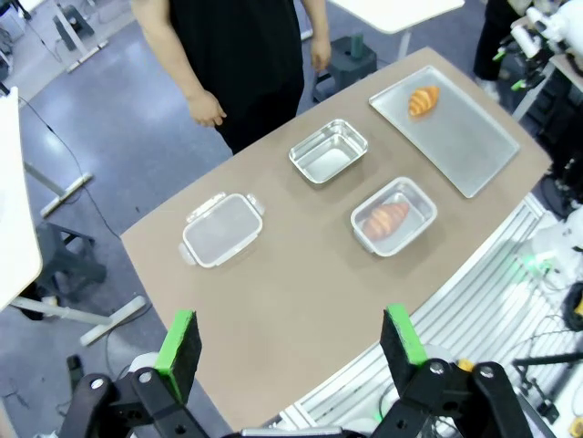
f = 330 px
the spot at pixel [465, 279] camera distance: 85.0 centimetres
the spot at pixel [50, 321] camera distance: 163.0 centimetres
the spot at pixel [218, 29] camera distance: 65.5 centimetres
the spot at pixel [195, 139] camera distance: 200.4 centimetres
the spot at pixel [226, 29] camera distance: 66.2 centimetres
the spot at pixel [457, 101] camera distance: 91.2 centimetres
